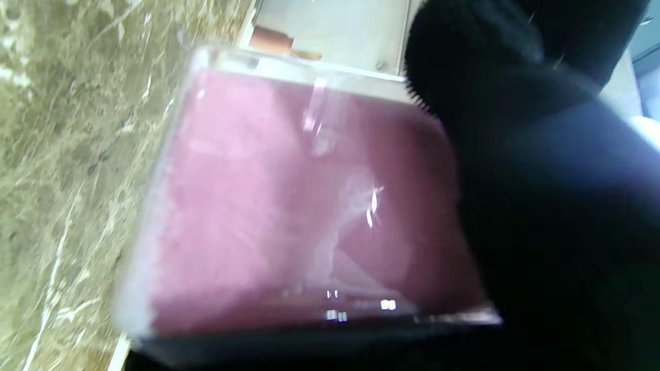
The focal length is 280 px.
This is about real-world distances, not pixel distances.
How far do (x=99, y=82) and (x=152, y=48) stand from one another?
0.282 ft

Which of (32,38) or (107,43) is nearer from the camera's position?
(32,38)

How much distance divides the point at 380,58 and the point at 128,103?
2.047 feet

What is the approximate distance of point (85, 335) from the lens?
0.328 metres

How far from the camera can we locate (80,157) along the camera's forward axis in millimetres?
246

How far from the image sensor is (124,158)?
31.1 centimetres

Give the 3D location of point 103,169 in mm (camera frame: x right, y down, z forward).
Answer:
(-217, -15, 280)

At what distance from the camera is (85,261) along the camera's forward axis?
11.46 inches

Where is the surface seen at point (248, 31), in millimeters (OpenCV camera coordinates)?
(-157, -333, 613)

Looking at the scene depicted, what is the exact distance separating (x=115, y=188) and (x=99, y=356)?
247 millimetres

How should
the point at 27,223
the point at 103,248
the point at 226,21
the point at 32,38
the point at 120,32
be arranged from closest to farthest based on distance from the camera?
1. the point at 32,38
2. the point at 27,223
3. the point at 120,32
4. the point at 103,248
5. the point at 226,21

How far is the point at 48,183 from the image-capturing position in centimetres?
22.0

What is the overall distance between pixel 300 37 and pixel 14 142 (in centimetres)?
66.9

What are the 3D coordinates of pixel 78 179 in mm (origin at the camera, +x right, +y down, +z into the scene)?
(-217, -5, 250)

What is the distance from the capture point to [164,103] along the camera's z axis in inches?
14.28

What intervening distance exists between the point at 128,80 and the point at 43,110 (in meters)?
0.098

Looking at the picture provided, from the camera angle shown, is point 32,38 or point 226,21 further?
point 226,21

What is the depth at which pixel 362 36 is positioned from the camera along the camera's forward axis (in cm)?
74.6

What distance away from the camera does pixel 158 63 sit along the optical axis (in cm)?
32.4

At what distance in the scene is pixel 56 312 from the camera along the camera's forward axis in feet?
0.880

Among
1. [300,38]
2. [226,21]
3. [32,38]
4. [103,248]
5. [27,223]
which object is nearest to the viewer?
[32,38]

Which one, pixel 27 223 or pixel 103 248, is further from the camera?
pixel 103 248

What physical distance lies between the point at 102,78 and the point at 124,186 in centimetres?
13.0
